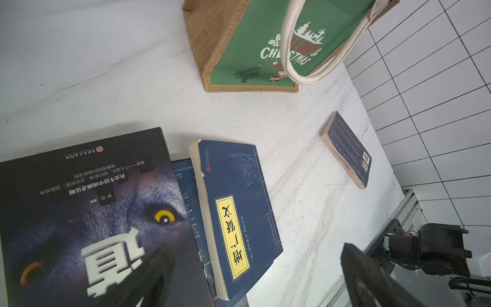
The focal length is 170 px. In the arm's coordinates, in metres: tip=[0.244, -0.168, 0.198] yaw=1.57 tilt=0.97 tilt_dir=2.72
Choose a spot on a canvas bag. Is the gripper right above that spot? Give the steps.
Canvas bag: at (237, 31)
Spot straight below the gripper: (197, 240)
Offset right in the image ≈ 0.005 m
Offset up in the image ≈ 0.233 m
Image right, in the arm's axes = (cos(yaw), sin(yaw)) = (cos(1.57), sin(1.57)) = (0.001, 1.000)
Image up, in the arm's axes = (-sin(yaw), cos(yaw)) = (-1.000, 0.001)
Move = offset right × image right + offset up × image up = 0.005 × (0.001, 1.000) + 0.233 × (-1.000, 0.001) = (-0.233, 0.005) m
New position = tip + move = (0.244, -0.168) + (-0.233, 0.005) = (0.011, -0.163) m
Length of the move = √((-0.233)² + 0.005²) = 0.233 m
Lined up (within 0.02 m)? 0.233 ≥ 0.02, so no
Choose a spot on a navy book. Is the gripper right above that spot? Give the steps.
Navy book: at (241, 230)
Spot straight below the gripper: (197, 240)
Offset right in the image ≈ 0.063 m
Offset up in the image ≈ 0.010 m
Image right, in the arm's axes = (cos(yaw), sin(yaw)) = (cos(1.57), sin(1.57)) = (0.001, 1.000)
Image up, in the arm's axes = (-sin(yaw), cos(yaw)) = (-1.000, 0.001)
Move = offset right × image right + offset up × image up = 0.063 × (0.001, 1.000) + 0.010 × (-1.000, 0.001) = (-0.010, 0.063) m
New position = tip + move = (0.244, -0.168) + (-0.010, 0.063) = (0.234, -0.105) m
Length of the move = √((-0.010)² + 0.063²) = 0.064 m
Lined up (within 0.02 m)? 0.064 ≥ 0.02, so no
